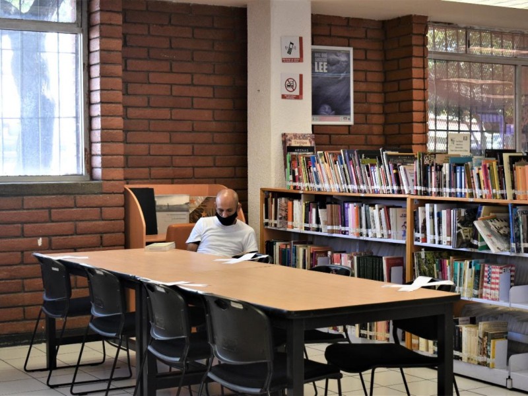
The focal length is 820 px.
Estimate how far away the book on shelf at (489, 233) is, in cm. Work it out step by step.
Endpoints: (493, 214), (493, 252)
True size ≈ 25.5 cm
Size in the image = 252 − 214 = 38 px
Distance = focal length × true size / size in the image = 820 × 25.5 / 38 = 550.3 cm
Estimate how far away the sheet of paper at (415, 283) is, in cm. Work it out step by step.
Endpoints: (382, 287), (454, 283)
True size ≈ 36.7 cm
Size in the image = √((454 − 382)² + (287 − 283)²) = 72 px
Distance = focal length × true size / size in the image = 820 × 36.7 / 72 = 418.0 cm
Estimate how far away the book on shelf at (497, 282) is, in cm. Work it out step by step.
Endpoints: (497, 264), (497, 301)
True size ≈ 24.3 cm
Size in the image = 301 − 264 = 37 px
Distance = focal length × true size / size in the image = 820 × 24.3 / 37 = 538.5 cm
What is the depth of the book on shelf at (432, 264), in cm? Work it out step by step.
Endpoints: (413, 257), (448, 257)
True size ≈ 25.0 cm
Size in the image = 448 − 413 = 35 px
Distance = focal length × true size / size in the image = 820 × 25.0 / 35 = 585.7 cm
